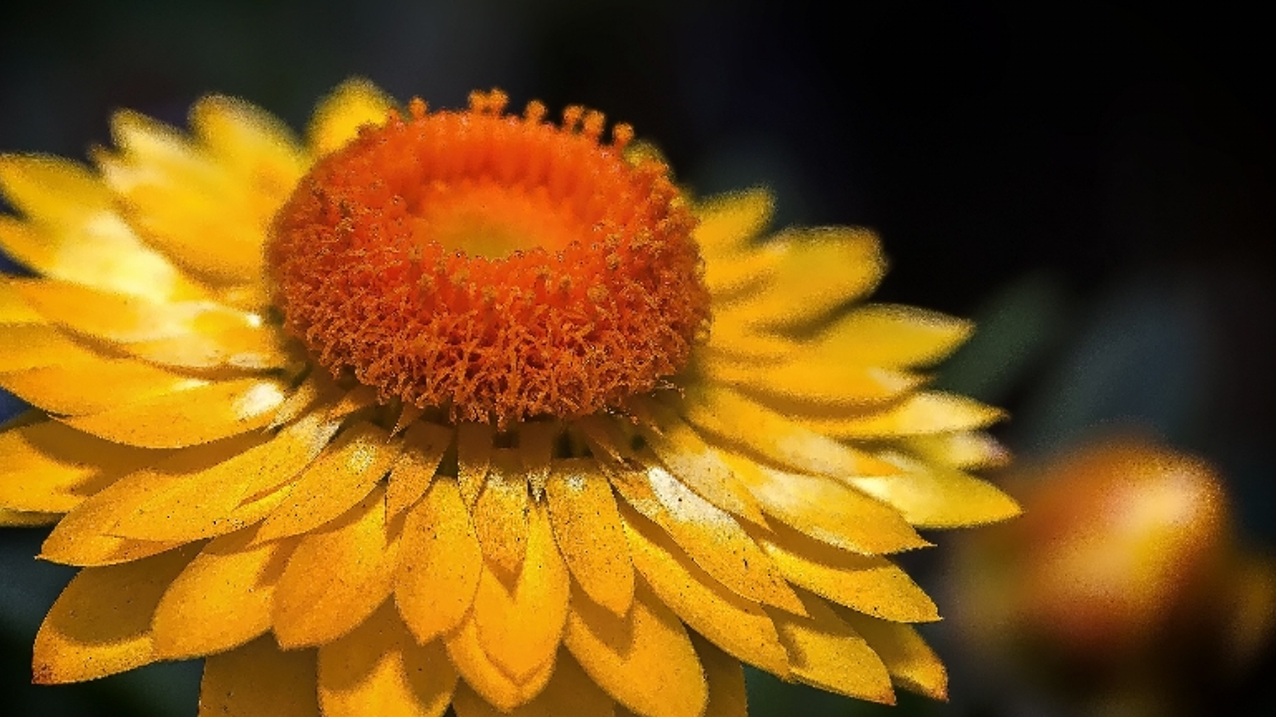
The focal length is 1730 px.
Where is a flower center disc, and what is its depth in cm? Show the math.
Location: (491, 263)
Endpoints: (272, 243), (704, 286)
Span in pixels = √((704 - 272)² + (286 - 243)²) = 434 px
Physical span ≈ 2.1 cm
Distance = focal length × physical span / span in pixels = 1730 × 2.1 / 434 = 8.4 cm
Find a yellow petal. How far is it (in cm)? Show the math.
Location: (226, 485)
Endpoints: (123, 536), (336, 427)
Span in pixels = √((336 - 123)² + (536 - 427)²) = 239 px
Physical span ≈ 1.1 cm
Distance = focal length × physical span / span in pixels = 1730 × 1.1 / 239 = 8.0 cm
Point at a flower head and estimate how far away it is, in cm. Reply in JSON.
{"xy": [457, 447], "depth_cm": 8.1}
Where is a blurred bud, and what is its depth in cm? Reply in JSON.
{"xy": [1120, 583], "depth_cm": 8.7}
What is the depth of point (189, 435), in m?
0.079
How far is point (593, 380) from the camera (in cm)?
8.1
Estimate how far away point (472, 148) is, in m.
0.091
